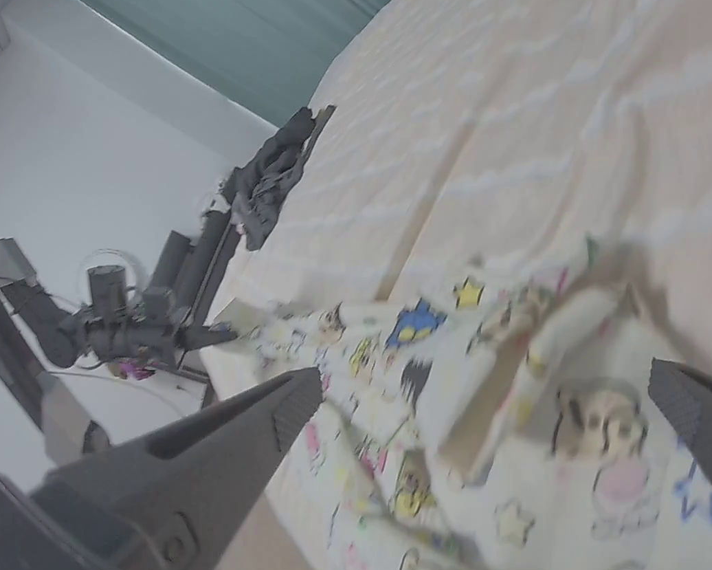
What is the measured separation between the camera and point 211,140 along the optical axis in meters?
2.618

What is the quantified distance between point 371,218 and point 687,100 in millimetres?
364

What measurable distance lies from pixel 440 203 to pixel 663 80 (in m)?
0.219

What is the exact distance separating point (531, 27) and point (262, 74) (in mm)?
2382

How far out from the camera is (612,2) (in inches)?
5.93

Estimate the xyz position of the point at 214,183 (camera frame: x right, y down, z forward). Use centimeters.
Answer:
(-114.3, -72.9, 277.0)

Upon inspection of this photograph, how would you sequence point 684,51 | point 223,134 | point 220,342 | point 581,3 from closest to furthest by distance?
point 684,51
point 581,3
point 220,342
point 223,134

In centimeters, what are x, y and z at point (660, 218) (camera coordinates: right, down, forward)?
(14.0, -2.5, 12.4)

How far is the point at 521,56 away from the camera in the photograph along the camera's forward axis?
269 mm

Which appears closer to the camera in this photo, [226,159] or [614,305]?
[614,305]

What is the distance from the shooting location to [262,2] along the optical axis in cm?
159.9

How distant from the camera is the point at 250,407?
8.2 centimetres

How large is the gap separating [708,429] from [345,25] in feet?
6.767

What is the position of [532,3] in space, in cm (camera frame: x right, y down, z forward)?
(17.3, -30.0, 26.9)

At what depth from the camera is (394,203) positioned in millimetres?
401

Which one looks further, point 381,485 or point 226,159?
point 226,159

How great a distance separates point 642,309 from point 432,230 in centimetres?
20.9

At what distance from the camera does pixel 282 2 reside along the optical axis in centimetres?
156.5

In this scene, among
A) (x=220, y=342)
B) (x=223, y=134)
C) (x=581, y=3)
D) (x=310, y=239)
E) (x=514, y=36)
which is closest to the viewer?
(x=581, y=3)

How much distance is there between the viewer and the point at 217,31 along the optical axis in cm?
191.0

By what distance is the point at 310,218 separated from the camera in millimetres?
696

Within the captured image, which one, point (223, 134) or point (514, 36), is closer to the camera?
point (514, 36)

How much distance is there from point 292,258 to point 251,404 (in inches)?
24.50
